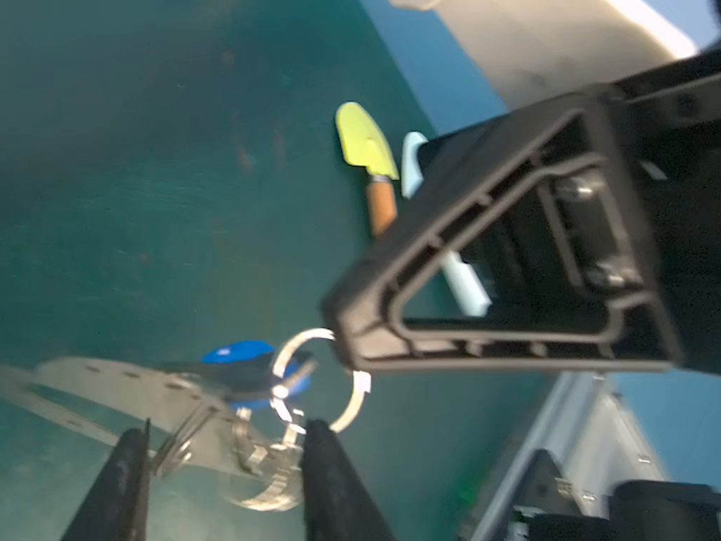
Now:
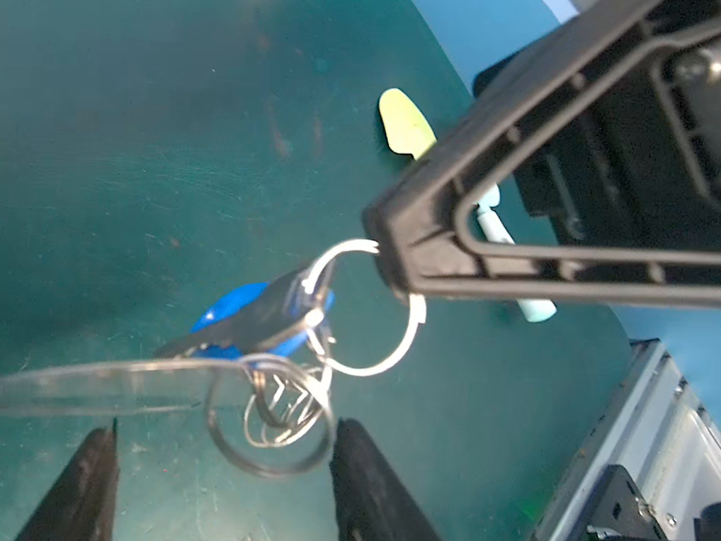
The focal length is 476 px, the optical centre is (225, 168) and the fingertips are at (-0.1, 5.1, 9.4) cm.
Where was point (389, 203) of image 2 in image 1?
[339, 299]
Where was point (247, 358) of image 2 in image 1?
[227, 403]
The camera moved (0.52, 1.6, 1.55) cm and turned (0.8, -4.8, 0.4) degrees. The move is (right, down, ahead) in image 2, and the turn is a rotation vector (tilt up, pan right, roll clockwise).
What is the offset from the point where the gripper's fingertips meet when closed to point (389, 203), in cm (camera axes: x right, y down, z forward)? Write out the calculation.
Same point in image 1: (339, 299)
Lens distortion: small, but non-square pixels can throw off triangulation
Estimated depth ≈ 9.2 cm
Right of the camera = (x − centre x) × depth ÷ focal length = (389 − 225) × 9.2 ÷ 476 = 3.2 cm
Down from the camera = (y − centre y) × depth ÷ focal length = (203 − 168) × 9.2 ÷ 476 = 0.7 cm
Offset = (right, down, depth) − fingertips = (3.2, 0.7, 9.2) − (-0.1, 5.1, 9.4) = (3.3, -4.4, -0.2) cm
Between the fingers? no
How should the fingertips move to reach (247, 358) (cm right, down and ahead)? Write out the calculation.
Same point in image 1: (227, 403)
Lens distortion: small, but non-square pixels can throw off triangulation
Estimated depth ≈ 9.2 cm
Right of the camera ≈ 0.4 cm
Down from the camera ≈ 3.4 cm
Offset = (right, down, depth) − fingertips = (0.4, 3.4, 9.2) − (-0.1, 5.1, 9.4) = (0.5, -1.7, -0.2) cm
Between the fingers? maybe
